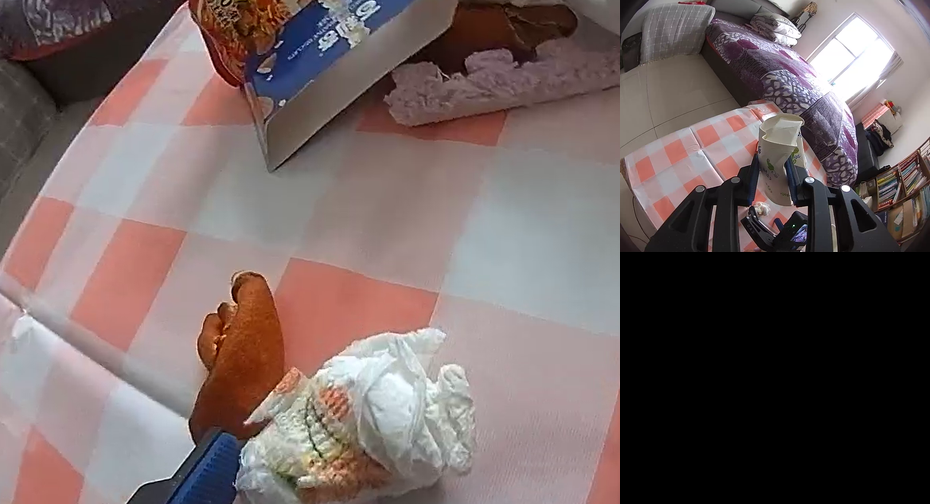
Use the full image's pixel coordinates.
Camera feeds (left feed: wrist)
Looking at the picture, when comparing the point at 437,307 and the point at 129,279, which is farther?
the point at 129,279

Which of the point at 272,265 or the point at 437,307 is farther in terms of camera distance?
the point at 272,265

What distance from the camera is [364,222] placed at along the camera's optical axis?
0.16m

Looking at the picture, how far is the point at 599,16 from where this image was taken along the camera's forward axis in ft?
0.42

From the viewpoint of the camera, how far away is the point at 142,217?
22.5cm

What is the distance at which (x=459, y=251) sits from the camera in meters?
0.14

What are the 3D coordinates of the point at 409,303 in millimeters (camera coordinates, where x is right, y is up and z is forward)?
(29, -15, 140)

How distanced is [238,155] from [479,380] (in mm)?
141

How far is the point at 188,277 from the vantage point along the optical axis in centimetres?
18.9

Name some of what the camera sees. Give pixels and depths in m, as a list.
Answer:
- crumpled tissue wad (361, 439): 0.097 m
- pale mat (599, 65): 0.140 m
- blue carton (351, 47): 0.162 m

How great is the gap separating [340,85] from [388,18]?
30 millimetres

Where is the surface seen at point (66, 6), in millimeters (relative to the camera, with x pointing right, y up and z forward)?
(-465, 435, 724)

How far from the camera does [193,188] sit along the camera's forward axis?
0.707 ft

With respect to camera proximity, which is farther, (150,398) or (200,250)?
(200,250)

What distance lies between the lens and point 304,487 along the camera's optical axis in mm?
97

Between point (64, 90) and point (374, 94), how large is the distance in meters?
1.16

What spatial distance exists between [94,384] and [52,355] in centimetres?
4.4

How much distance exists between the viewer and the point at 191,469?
0.10m
